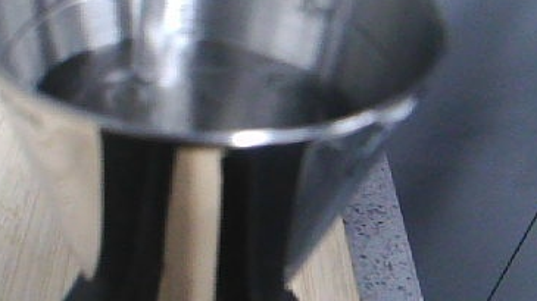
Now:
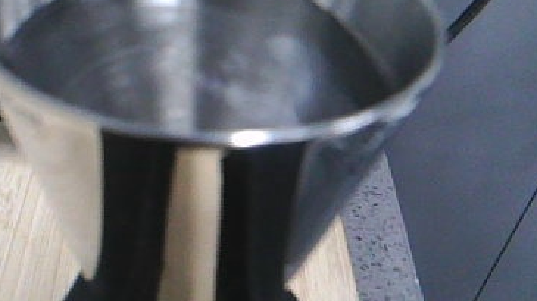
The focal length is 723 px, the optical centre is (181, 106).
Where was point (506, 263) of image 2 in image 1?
[511, 281]
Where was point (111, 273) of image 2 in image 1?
on the gripper
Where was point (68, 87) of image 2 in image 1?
moved
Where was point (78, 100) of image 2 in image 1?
moved
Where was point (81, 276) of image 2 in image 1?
on the gripper
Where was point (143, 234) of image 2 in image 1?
on the gripper
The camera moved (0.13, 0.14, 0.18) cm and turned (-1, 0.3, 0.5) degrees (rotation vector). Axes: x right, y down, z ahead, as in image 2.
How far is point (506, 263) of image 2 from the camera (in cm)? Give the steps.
Match in image 1: (511, 281)
Lens distortion: small
Without the rotation = (511, 281) rotated by (1, -0.3, -0.5) degrees = (507, 264)
Disparity in x = 507 - 506 = 1 px, too small to triangulate
Estimated depth ≈ 106.7 cm
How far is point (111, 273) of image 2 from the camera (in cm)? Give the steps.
Match in image 1: it moves with the camera, so can't triangulate
Estimated depth ≈ 7.6 cm
